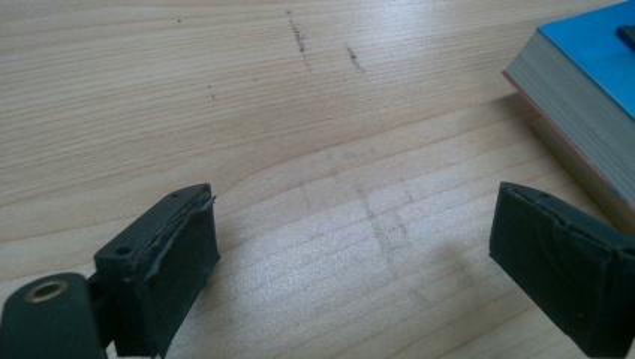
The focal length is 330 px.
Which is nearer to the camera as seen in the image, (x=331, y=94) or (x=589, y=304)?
(x=589, y=304)

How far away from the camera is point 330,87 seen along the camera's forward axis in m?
0.138

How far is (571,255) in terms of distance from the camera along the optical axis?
6.5 centimetres

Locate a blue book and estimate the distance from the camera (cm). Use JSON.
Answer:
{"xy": [592, 62], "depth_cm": 10.1}

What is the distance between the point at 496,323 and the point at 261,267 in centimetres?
7.4

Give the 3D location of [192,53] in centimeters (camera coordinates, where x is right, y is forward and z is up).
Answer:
(-5.6, 14.4, 5.6)

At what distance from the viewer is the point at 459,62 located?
0.149 meters

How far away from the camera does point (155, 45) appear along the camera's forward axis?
0.476 ft

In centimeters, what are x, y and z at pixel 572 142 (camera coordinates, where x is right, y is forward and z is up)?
(8.6, 10.9, 1.2)

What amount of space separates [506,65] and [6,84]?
8.51 inches

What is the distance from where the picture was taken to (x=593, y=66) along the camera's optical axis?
0.327ft

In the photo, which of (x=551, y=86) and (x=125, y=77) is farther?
(x=125, y=77)

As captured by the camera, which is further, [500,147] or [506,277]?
[500,147]

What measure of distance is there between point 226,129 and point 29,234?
0.238ft

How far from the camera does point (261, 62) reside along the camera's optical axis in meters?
0.143

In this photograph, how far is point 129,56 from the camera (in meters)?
0.141

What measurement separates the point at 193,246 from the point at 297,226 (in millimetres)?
40

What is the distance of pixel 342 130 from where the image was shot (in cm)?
12.8
